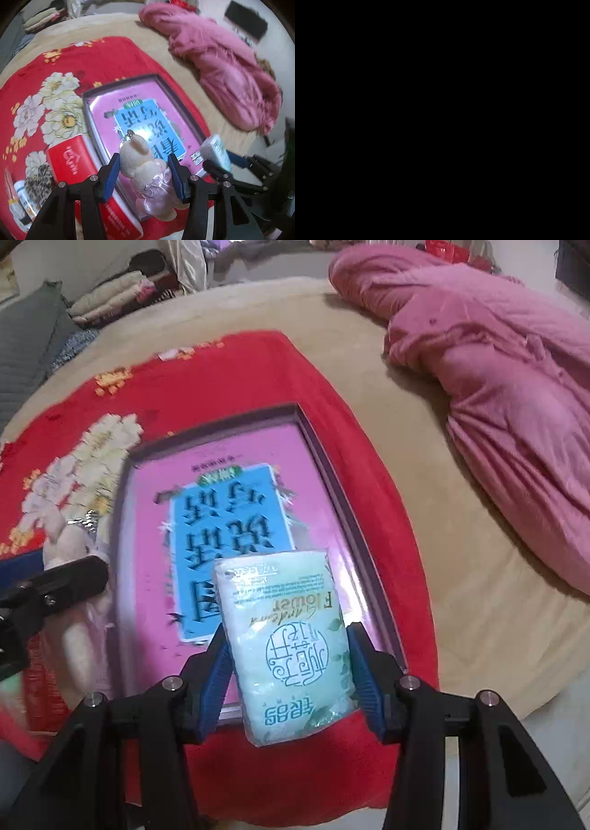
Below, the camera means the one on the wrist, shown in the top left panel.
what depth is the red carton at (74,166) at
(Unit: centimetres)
~12.4 centimetres
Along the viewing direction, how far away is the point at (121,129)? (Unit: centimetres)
~24.8 centimetres
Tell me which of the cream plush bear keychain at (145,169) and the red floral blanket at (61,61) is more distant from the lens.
the red floral blanket
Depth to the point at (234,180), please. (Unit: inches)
~3.6 inches
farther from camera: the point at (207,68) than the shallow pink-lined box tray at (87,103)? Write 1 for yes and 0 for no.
1
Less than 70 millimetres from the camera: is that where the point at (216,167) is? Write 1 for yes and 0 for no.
0
